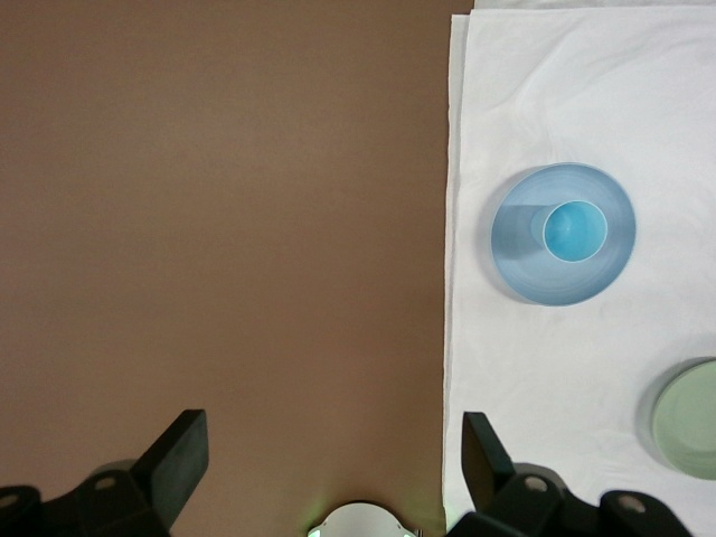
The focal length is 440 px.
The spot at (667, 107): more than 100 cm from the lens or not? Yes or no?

No

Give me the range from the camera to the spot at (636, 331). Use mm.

636 mm

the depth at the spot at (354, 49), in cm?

58 cm

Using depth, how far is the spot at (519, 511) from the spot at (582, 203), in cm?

51 cm

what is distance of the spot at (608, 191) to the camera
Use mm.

588 mm

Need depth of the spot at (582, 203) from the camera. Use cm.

53 cm

